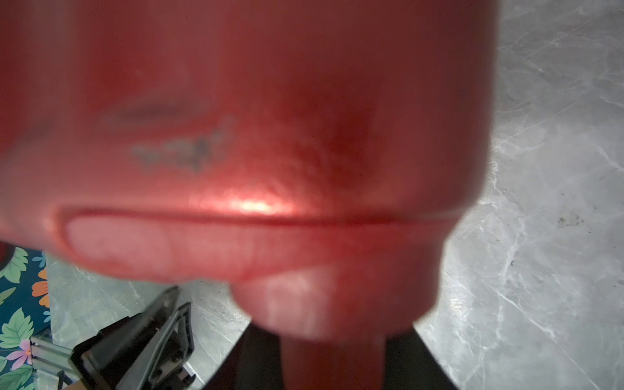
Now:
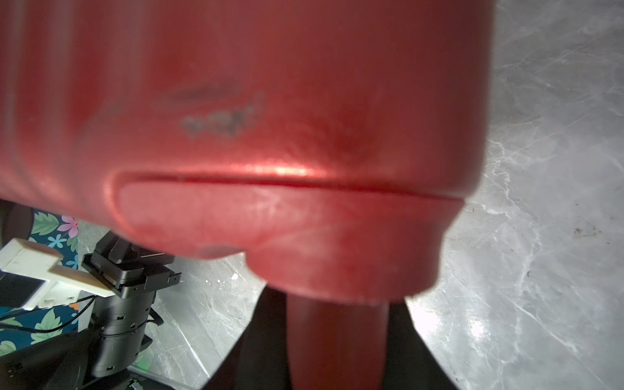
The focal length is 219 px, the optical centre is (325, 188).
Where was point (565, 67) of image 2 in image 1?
[558, 51]
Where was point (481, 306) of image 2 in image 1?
[465, 296]
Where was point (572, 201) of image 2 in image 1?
[558, 190]
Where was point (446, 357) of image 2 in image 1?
[431, 345]
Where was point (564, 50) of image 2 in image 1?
[558, 32]
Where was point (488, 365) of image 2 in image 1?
[470, 352]
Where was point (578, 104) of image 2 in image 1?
[569, 91]
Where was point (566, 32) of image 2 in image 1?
[561, 13]
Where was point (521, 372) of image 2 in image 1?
[501, 357]
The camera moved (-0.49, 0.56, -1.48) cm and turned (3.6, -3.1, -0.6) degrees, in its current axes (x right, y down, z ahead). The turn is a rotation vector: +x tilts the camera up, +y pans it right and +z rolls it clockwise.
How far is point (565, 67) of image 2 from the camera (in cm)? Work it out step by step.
Match in image 1: (558, 51)
Lens distortion: small, but non-square pixels can throw off triangulation
Estimated depth ≈ 21.5 cm
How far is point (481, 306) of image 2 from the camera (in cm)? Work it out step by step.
Match in image 1: (465, 296)
Lens distortion: small
With the camera's turn undone = (465, 296) rotated by (-3.6, 3.1, 0.6) degrees = (486, 320)
Shift in y = 320 - 306 = 14 px
Pixels from centre = 320 - 188 = 132 px
Depth = (focal length * move down - pixels from centre * move ahead) / shift = (219 * 0.56 - 132 * (-1.48)) / 14 = (122.64 - (-195.36)) / 14 = 318 / 14 = 22.7 cm
